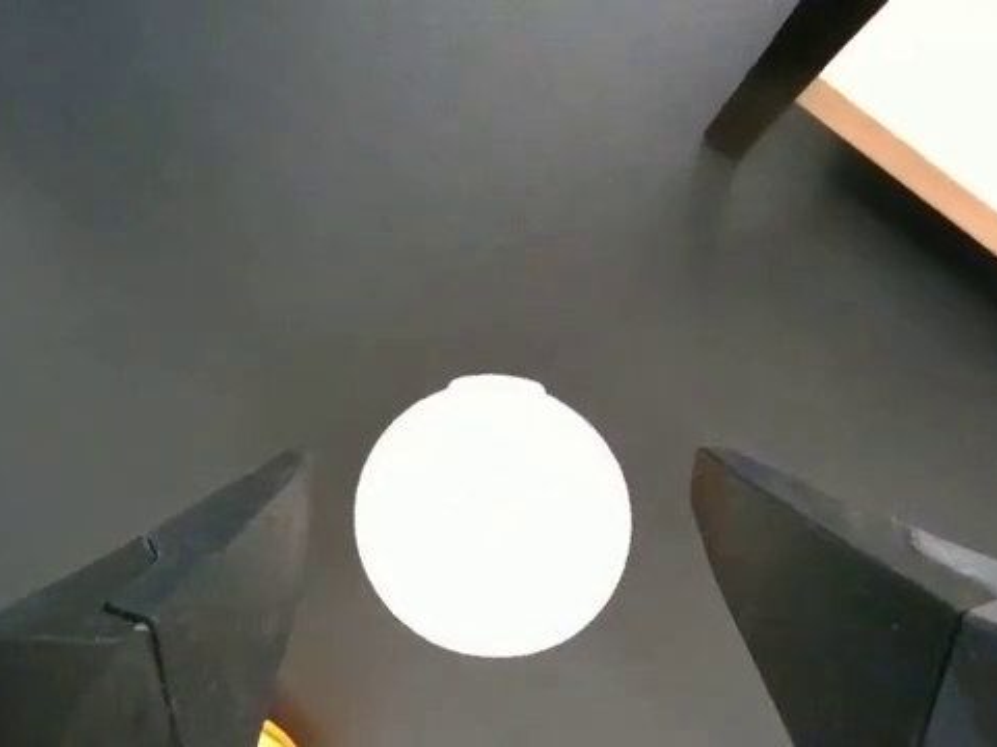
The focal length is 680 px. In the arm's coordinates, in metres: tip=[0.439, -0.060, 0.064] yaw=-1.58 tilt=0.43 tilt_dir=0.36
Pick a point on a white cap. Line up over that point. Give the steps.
White cap: pixel (493, 515)
Going straight down, the gripper lands at: (522, 487)
Gap right in the image ≈ -0.005 m
Gap up in the image ≈ -0.005 m
Image right, in the arm's axes = (cos(yaw), sin(yaw)) = (cos(-1.58), sin(-1.58)) = (-0.009, -1.000)
Image up, in the arm's axes = (-sin(yaw), cos(yaw)) = (1.000, -0.009)
Move = gap right × image right + gap up × image up = -0.005 × (-0.009, -1.000) + (-0.005) × (1.000, -0.009) = (-0.005, 0.005) m
Goal = tip + move = (0.439, -0.060) + (-0.005, 0.005) = (0.434, -0.055) m
Length of the move = √((-0.005)² + 0.005²) = 0.007 m
Lined up before the move (within 0.02 m)? 0.007 < 0.02, so yes
